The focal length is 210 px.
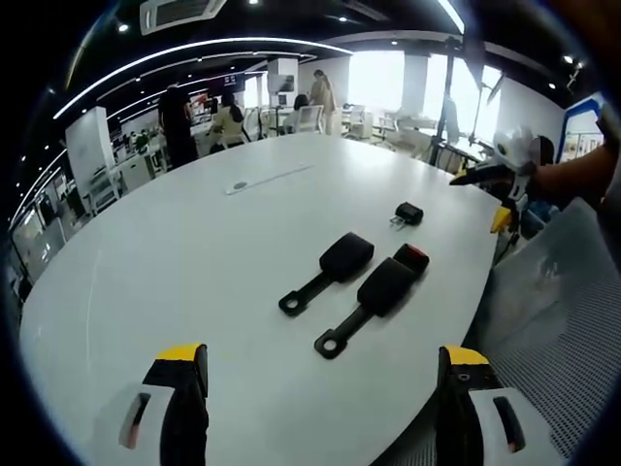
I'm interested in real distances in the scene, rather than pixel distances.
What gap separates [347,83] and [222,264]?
499.2cm

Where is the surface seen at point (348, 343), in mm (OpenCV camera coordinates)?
(31, 105, 209)

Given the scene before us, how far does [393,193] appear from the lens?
0.472 metres

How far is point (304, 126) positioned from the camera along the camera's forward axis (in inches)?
90.22

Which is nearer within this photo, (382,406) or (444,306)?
(382,406)

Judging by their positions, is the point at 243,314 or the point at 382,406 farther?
the point at 243,314

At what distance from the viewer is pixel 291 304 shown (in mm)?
243

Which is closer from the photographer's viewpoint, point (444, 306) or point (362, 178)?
point (444, 306)

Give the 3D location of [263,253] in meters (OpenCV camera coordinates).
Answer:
(-0.089, 0.009, 0.308)

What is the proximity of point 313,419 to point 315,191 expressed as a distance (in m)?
0.431

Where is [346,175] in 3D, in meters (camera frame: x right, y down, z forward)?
(0.072, -0.201, 0.543)

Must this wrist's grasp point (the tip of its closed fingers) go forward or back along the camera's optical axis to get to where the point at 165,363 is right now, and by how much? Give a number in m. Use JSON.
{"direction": "back", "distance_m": 0.052}

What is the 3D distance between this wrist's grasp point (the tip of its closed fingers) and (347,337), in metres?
0.108

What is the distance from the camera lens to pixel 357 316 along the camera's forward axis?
0.753ft

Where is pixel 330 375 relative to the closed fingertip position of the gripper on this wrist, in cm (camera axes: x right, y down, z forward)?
(0.6, 7.2, 6.6)

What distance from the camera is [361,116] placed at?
3.484m

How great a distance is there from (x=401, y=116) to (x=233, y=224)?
13.460 feet

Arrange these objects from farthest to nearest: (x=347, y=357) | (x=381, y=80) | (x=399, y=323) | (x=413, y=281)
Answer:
1. (x=381, y=80)
2. (x=413, y=281)
3. (x=399, y=323)
4. (x=347, y=357)

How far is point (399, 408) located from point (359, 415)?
4.2 centimetres

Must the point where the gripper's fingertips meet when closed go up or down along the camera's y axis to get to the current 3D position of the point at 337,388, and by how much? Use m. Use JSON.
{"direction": "down", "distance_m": 0.082}

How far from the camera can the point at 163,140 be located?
156.9 centimetres

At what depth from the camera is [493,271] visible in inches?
11.02

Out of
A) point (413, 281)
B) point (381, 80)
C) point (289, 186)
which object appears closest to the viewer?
point (413, 281)

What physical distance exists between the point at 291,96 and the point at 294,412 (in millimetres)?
3714

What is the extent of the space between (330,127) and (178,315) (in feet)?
10.687

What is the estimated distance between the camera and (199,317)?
219mm

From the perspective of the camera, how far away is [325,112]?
8.587 feet
